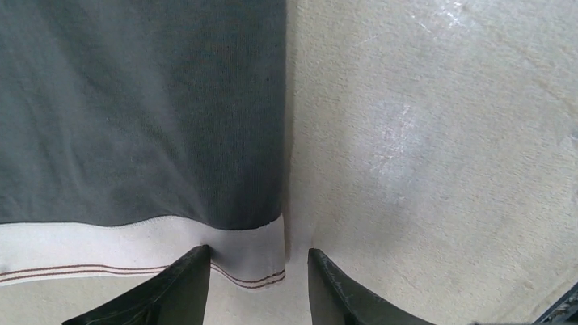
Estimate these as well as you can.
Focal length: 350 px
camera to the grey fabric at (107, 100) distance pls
about 12.4 cm

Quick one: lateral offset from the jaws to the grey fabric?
left 5.3 cm

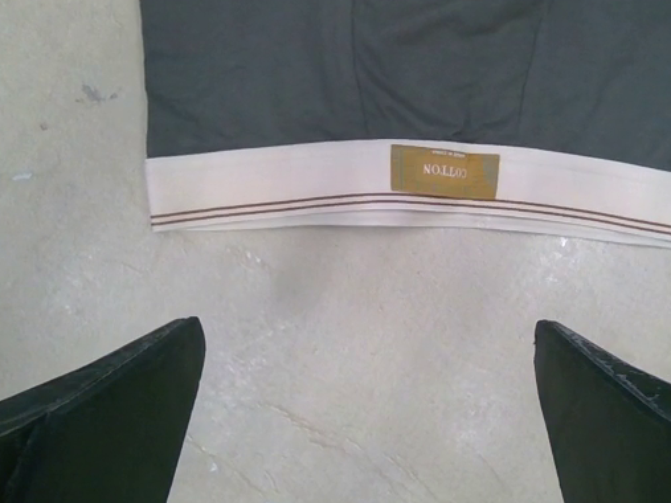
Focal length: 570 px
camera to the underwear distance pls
about 28.9 cm

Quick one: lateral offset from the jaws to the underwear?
right 4.2 cm

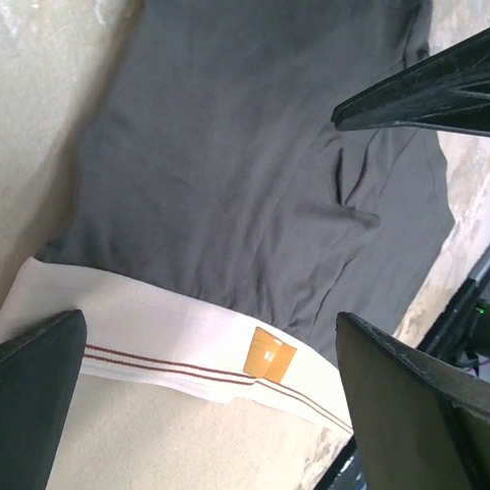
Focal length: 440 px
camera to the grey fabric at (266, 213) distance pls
about 21.3 cm

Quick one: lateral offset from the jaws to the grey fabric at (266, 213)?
right 2.5 cm

